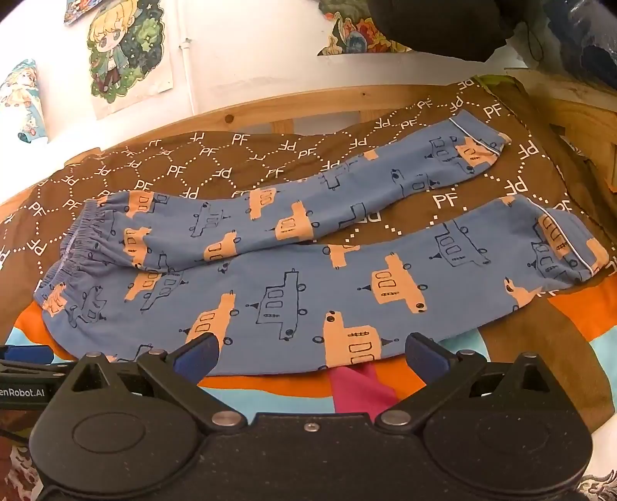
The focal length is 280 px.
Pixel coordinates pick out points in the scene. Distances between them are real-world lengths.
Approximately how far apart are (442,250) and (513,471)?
275 mm

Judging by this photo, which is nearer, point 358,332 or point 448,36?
point 358,332

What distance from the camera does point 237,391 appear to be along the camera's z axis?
0.176 metres

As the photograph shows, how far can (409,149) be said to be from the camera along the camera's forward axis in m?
0.366

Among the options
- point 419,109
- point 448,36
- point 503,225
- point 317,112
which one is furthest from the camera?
point 317,112

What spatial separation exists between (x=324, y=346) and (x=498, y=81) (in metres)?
0.566

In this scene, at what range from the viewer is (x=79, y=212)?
0.359 m

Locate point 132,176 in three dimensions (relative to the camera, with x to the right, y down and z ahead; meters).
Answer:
(-0.348, -0.173, 0.466)

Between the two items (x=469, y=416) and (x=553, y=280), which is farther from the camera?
(x=553, y=280)

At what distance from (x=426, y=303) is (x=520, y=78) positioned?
64.7 cm

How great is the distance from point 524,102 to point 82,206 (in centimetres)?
80.0

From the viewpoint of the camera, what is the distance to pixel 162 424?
1.90 inches

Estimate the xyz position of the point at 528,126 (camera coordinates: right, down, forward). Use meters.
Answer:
(0.335, -0.215, 0.312)

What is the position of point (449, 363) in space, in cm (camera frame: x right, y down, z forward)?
(4.5, 3.2, 8.3)

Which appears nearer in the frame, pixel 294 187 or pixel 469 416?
pixel 469 416

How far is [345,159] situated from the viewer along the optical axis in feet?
1.575

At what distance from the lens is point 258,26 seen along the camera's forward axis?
0.491 m

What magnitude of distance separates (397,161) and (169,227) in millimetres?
336

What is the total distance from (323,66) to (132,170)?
18.72 inches

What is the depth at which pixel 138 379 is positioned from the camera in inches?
2.80

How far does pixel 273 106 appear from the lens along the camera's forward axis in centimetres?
54.2

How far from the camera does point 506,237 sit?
0.252 meters

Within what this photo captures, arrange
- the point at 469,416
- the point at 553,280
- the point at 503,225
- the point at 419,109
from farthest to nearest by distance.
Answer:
the point at 419,109 > the point at 503,225 > the point at 553,280 > the point at 469,416
